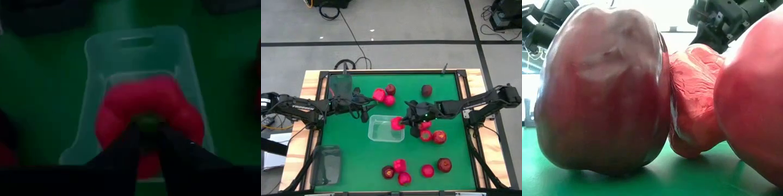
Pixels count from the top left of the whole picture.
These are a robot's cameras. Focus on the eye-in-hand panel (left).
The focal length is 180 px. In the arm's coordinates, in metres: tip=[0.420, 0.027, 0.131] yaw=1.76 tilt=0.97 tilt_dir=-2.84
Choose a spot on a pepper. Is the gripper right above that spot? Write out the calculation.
Pepper: pixel (146, 106)
Going straight down, the gripper lands at: (148, 129)
Gap right in the picture ≈ -0.001 m
Gap up in the picture ≈ 0.013 m
Picture right, in the arm's axes = (cos(yaw), sin(yaw)) = (cos(1.76), sin(1.76)) = (-0.188, 0.982)
Picture up, in the arm's axes = (-sin(yaw), cos(yaw)) = (-0.982, -0.188)
Move = gap right × picture right + gap up × picture up = -0.001 × (-0.188, 0.982) + 0.013 × (-0.982, -0.188) = (-0.013, -0.003) m
Goal = tip + move = (0.420, 0.027) + (-0.013, -0.003) = (0.407, 0.024) m
Distance to move = √((-0.013)² + (-0.003)²) = 0.013 m
Lined up (within 0.02 m)? 0.013 < 0.02, so yes
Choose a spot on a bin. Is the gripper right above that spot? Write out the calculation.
Bin: pixel (138, 54)
Going straight down, the gripper lands at: (148, 129)
Gap right in the picture ≈ -0.014 m
Gap up in the picture ≈ 0.170 m
Picture right, in the arm's axes = (cos(yaw), sin(yaw)) = (cos(1.76), sin(1.76)) = (-0.188, 0.982)
Picture up, in the arm's axes = (-sin(yaw), cos(yaw)) = (-0.982, -0.188)
Move = gap right × picture right + gap up × picture up = -0.014 × (-0.188, 0.982) + 0.170 × (-0.982, -0.188) = (-0.164, -0.046) m
Goal = tip + move = (0.420, 0.027) + (-0.164, -0.046) = (0.256, -0.019) m
Distance to move = √((-0.164)² + (-0.046)²) = 0.170 m
Lined up (within 0.02 m)? 0.170 ≥ 0.02, so no
